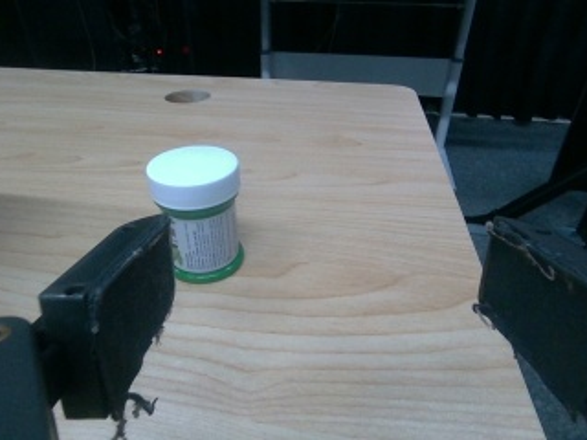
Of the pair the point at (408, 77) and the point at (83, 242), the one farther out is the point at (408, 77).
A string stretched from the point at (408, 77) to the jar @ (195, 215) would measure 147.8 cm.
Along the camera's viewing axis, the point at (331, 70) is 147.8 cm out.
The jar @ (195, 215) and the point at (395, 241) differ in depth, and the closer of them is the jar @ (195, 215).
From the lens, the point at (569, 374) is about 7.1 cm away.
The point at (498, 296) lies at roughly 9.0 cm from the camera.
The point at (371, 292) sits 18.6 cm from the camera.
